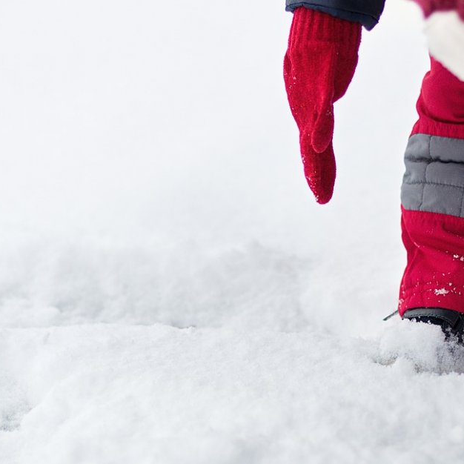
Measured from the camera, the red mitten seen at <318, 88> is 900 mm away.
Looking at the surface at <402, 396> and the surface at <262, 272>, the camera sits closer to the surface at <402, 396>.
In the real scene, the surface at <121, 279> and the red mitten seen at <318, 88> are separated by 395 mm, point to point.
